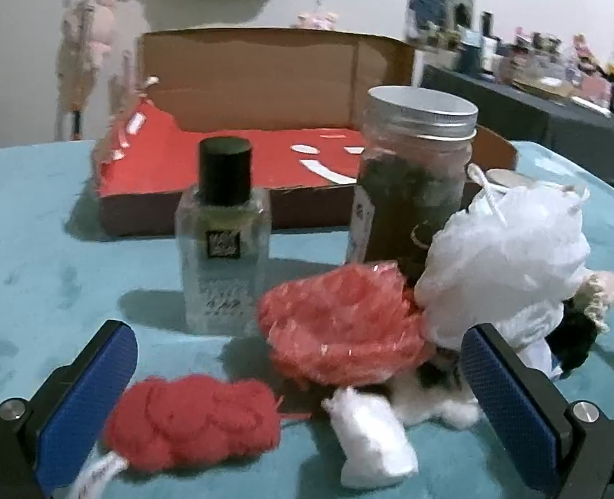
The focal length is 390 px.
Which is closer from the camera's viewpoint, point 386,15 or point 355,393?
point 355,393

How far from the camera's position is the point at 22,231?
267mm

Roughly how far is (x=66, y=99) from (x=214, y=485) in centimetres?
138.1

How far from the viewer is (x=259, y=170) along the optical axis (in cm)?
38.3

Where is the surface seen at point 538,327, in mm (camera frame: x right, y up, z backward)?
(97, -35, -144)

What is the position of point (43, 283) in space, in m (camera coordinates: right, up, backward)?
(-0.174, -0.026, -0.220)

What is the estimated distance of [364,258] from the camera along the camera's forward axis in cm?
20.7

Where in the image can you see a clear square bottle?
[223, 253]

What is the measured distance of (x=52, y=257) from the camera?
245 millimetres

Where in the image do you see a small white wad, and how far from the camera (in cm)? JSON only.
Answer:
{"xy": [373, 438], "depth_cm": 13.9}

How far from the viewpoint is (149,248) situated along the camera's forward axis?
0.268 meters

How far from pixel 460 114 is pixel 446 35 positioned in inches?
52.47

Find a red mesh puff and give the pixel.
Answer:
(340,322)

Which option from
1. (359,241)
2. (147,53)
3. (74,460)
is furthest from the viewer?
(147,53)

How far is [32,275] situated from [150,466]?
0.588 feet

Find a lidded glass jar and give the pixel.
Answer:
[414,183]

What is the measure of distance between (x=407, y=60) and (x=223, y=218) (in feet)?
1.412

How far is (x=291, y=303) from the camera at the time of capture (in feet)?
0.544

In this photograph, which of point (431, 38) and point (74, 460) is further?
point (431, 38)

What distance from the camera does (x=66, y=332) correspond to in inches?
7.47

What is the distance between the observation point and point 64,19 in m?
0.947

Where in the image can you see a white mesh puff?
(506, 269)
